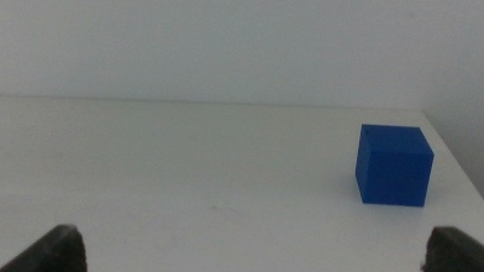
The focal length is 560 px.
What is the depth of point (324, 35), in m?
0.66
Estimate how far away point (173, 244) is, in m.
0.42
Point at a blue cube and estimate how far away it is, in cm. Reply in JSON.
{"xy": [394, 166], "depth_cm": 46.7}
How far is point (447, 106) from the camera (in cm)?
69.7
